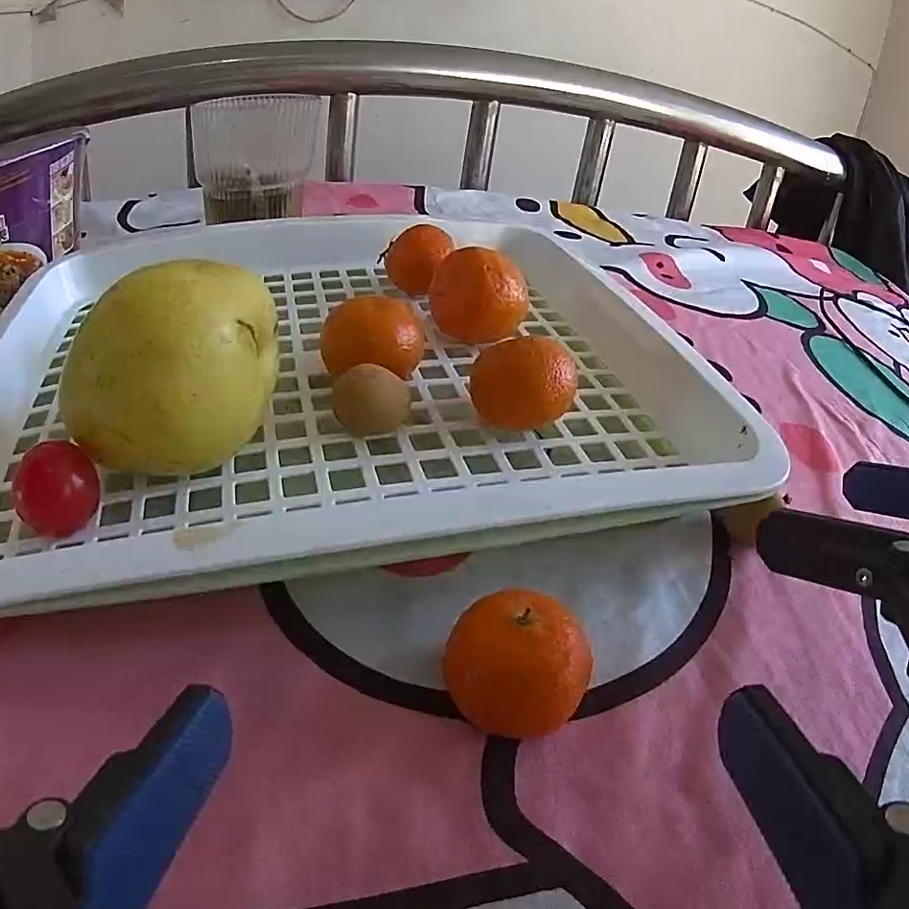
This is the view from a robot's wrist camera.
**If the small brown kiwi @ (371,400) and the red cherry tomato @ (55,487) were both pushed leftward across the camera's view, which of the small brown kiwi @ (371,400) or the red cherry tomato @ (55,487) would be in the lead?**
the red cherry tomato

**When the loose round orange mandarin @ (518,664) is pulled away from the red cherry tomato @ (55,487), which side of the loose round orange mandarin @ (518,664) goes last, right or left?**
left

**Say someone nudges the large yellow-green pear @ (171,366) straight away from the middle of the picture. Would it slide left or right?**
left

**Facing the camera, which way do I nudge the large yellow-green pear @ (171,366) so it gets nearer the small brown kiwi @ (371,400), my right or left?**
left

**Suppose a lens blur is added that grows stronger with distance from the camera. Which of the loose round orange mandarin @ (518,664) or the small brown kiwi @ (371,400) would be less blurred?**
the loose round orange mandarin

